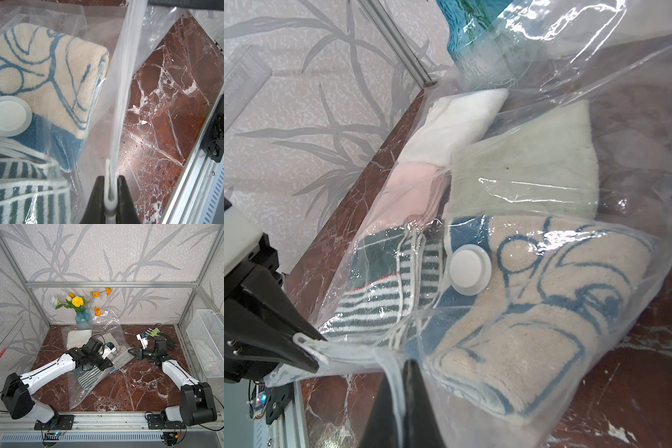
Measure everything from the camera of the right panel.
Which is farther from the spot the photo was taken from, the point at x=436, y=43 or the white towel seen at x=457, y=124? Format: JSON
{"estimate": "point at x=436, y=43"}
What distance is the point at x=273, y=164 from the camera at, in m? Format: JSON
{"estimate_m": 0.619}
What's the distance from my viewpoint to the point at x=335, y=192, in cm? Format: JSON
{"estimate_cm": 74.0}
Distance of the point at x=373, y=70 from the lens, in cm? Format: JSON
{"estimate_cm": 71.0}
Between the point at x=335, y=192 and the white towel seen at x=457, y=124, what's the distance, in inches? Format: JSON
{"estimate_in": 18.3}
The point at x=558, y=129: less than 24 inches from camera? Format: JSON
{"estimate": true}
